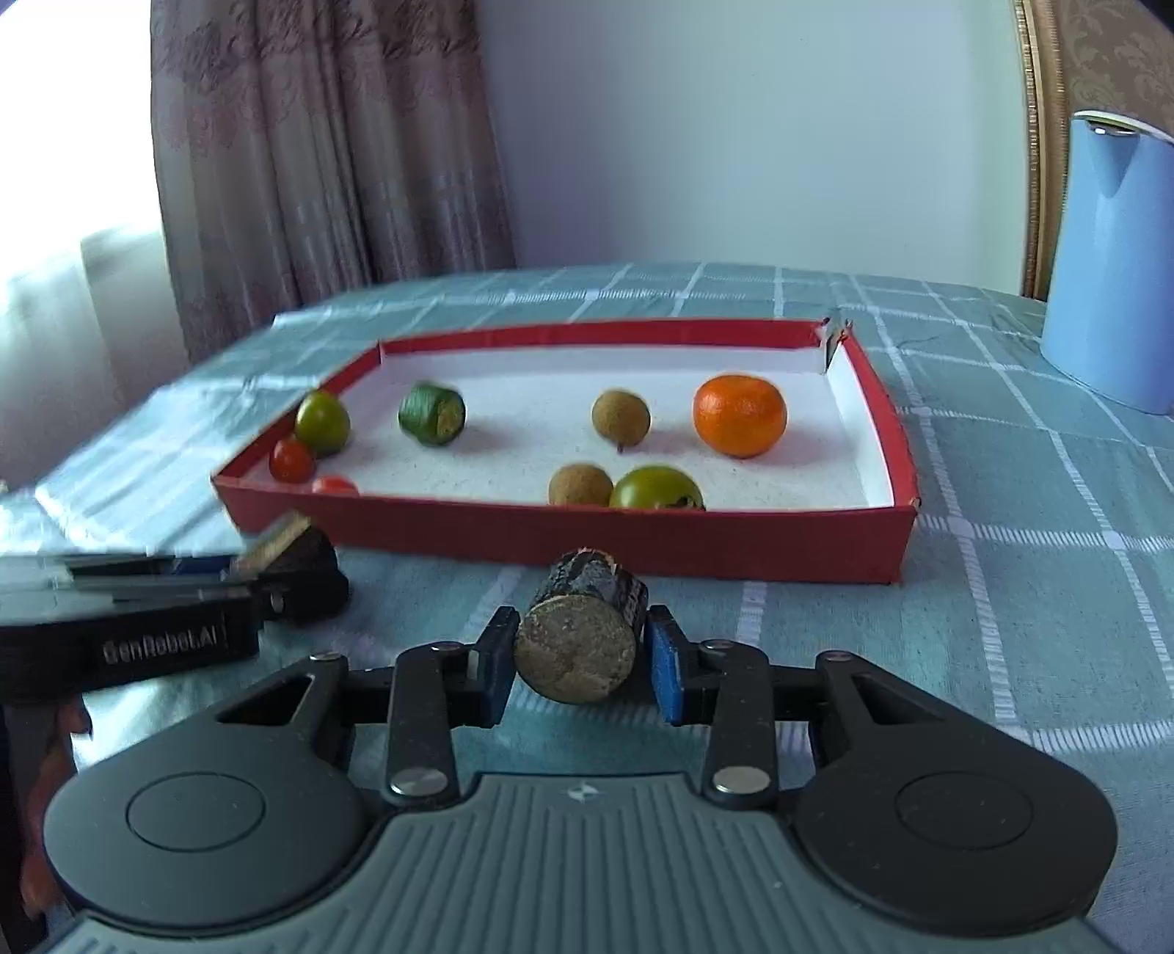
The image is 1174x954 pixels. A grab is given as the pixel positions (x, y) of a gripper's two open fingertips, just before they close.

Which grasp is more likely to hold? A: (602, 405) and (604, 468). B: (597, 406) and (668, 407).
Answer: A

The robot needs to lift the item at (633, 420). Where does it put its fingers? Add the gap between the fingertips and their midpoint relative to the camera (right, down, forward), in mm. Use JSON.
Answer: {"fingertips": [[585, 430], [662, 432]], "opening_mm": 39, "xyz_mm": [21, -29, 274]}

